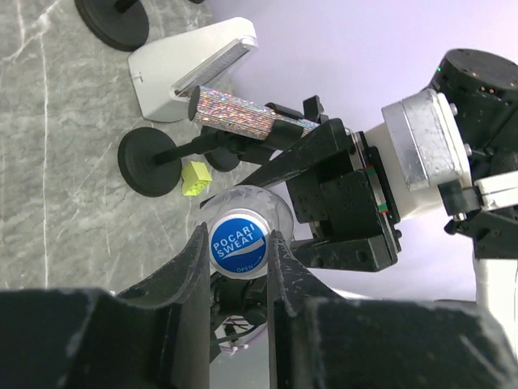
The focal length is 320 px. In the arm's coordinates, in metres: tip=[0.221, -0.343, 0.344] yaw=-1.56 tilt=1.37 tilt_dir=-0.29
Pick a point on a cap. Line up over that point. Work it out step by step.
Cap: pixel (239, 243)
Going straight down, the gripper lands at: (245, 234)
Gap right in the image ≈ -0.024 m
Gap up in the image ≈ -0.009 m
Image right, in the arm's axes = (cos(yaw), sin(yaw)) = (cos(-1.56), sin(-1.56)) = (0.011, -1.000)
Image up, in the arm's axes = (-sin(yaw), cos(yaw)) = (1.000, 0.011)
Move = gap right × image right + gap up × image up = -0.024 × (0.011, -1.000) + (-0.009) × (1.000, 0.011) = (-0.009, 0.024) m
Goal = tip + move = (0.221, -0.343) + (-0.009, 0.024) = (0.212, -0.319) m
Distance to move = √((-0.009)² + 0.024²) = 0.026 m
Lined up before the move (within 0.02 m)? 0.026 ≥ 0.02, so no
